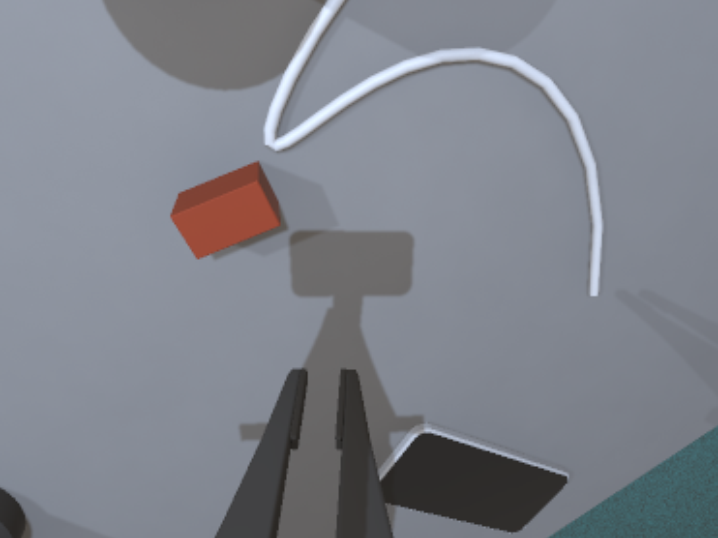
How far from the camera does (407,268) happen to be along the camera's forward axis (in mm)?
289

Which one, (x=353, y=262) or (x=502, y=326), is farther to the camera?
(x=502, y=326)

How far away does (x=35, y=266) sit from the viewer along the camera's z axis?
252 mm

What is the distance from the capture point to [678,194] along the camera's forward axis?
0.296m

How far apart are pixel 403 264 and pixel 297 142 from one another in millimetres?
93

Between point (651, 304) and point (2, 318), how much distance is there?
388 mm

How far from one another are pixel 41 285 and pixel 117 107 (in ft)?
0.331

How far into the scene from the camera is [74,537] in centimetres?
34.9

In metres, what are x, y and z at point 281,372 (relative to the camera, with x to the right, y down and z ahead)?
(-0.047, 0.063, 0.311)

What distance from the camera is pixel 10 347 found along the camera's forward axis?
27.1 cm

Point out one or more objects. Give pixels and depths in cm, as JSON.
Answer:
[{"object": "phone", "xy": [469, 478], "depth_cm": 38.2}, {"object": "block", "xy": [227, 209], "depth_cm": 22.3}]

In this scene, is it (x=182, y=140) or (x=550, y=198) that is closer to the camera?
(x=182, y=140)

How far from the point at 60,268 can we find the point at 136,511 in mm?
187

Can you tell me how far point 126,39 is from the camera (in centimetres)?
21.0

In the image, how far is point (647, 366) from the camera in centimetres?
36.8

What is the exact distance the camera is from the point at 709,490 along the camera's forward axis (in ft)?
7.451

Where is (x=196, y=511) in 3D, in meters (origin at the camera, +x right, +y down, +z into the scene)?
(-0.112, 0.167, 0.358)
